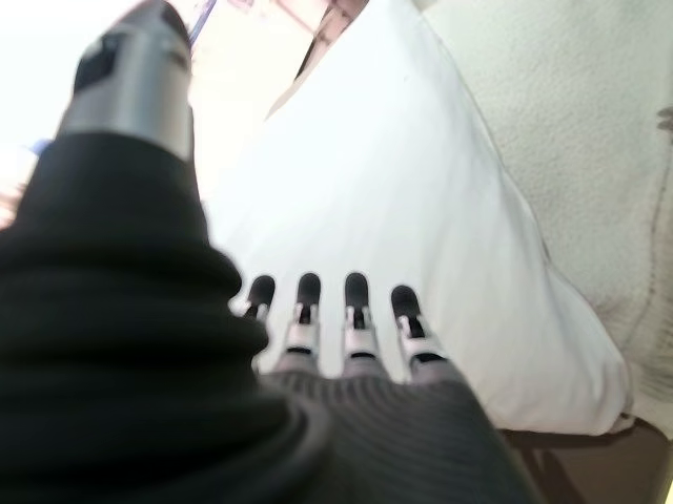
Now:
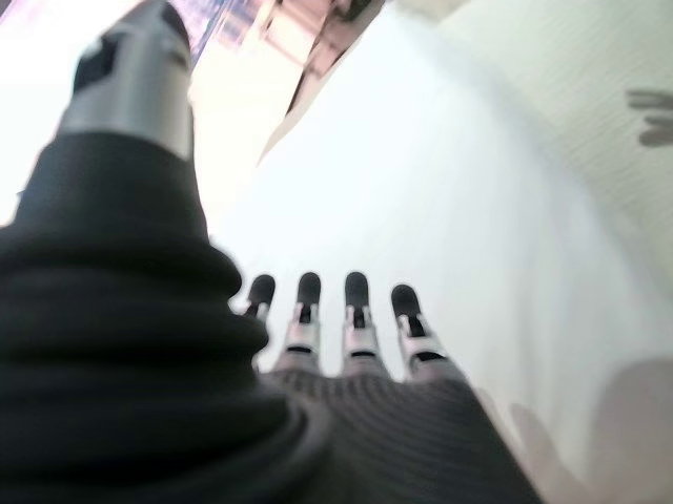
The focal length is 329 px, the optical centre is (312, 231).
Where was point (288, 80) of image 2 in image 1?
[297, 47]
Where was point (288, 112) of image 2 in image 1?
[297, 77]
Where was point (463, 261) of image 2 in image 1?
[404, 231]
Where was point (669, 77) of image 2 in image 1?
[602, 81]
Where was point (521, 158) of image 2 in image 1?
[462, 147]
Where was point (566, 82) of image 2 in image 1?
[515, 80]
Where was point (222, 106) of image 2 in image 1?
[228, 72]
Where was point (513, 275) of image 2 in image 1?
[437, 243]
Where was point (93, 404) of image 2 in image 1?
on the gripper
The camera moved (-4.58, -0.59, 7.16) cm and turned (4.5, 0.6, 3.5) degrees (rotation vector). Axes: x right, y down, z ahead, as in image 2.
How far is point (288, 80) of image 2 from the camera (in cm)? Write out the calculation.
In image 1: (297, 47)
Lens distortion: small
Without the rotation = (297, 47) rotated by (-4.5, -0.6, -3.5) degrees = (284, 81)
Disparity in x = 284 − 288 = -4 px, too small to triangulate
Depth ≈ 393.1 cm
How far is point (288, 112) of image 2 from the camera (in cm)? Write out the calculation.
In image 1: (297, 77)
Lens distortion: small
Without the rotation = (297, 77) rotated by (-4.5, -0.6, -3.5) degrees = (286, 109)
Disparity in y = 109 − 112 = -3 px, too small to triangulate
Depth ≈ 390.5 cm
